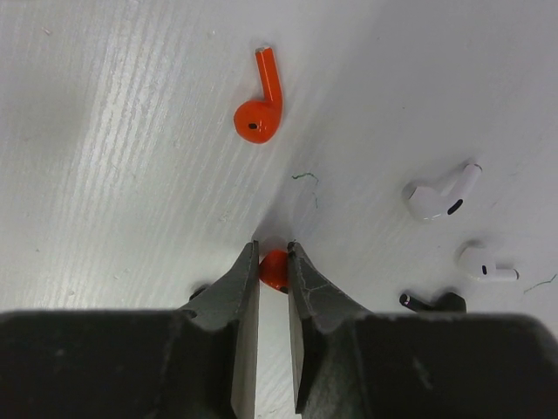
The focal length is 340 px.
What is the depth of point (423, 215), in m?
0.139
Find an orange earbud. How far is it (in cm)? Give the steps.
Position in the image: (256, 117)
Opposite edges: (250, 140), (275, 64)
Span in the image = sqrt((275 - 250)**2 + (140 - 64)**2) = 80 px
True span ~ 2.8 cm
Distance = focal length * true span / span in the image = 340 * 2.8 / 80 = 11.9 cm
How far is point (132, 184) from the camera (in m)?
0.137
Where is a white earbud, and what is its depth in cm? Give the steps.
Position in the image: (427, 204)
Opposite edges: (410, 210), (475, 182)
Span in the image = sqrt((475 - 410)**2 + (210 - 182)**2) = 71 px
True span ~ 2.7 cm
Distance = focal length * true span / span in the image = 340 * 2.7 / 71 = 12.9 cm
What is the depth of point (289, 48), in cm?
11.8
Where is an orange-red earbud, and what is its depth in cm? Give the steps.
Position in the image: (274, 264)
Opposite edges: (273, 250), (273, 287)
Span in the image = 287 - 250 = 37 px
True span ~ 1.6 cm
Distance = focal length * true span / span in the image = 340 * 1.6 / 37 = 14.7 cm
